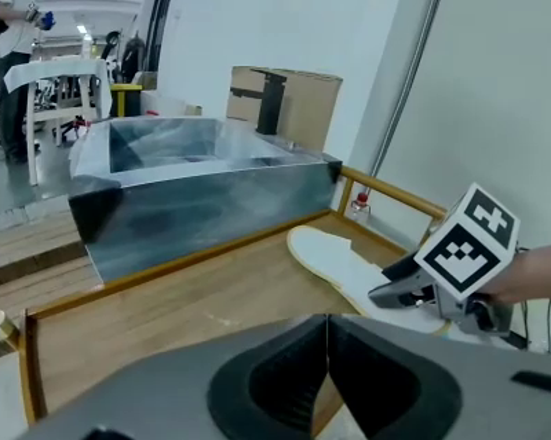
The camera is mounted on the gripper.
am i right that point [508, 175] is further from camera than point [183, 63]
True or false? false
What's the depth to point [245, 300] (m)? Reply in plain English. Point [245, 300] has a depth from the camera of 0.305 meters.
Which of point [185, 143] and point [477, 168] is at the front, depth-wise? Reply in plain English. Of point [185, 143] and point [477, 168], the lower depth value goes to point [477, 168].
depth of point [172, 118]
(Unit: m) Reply in plain English. As far as I can tell, point [172, 118] is 0.624 meters from the camera.
Find the distance between point [230, 81] and the camera. (Unit: m) Reply in plain English. Relative to the camera, point [230, 81] sits at a depth of 0.883 meters.
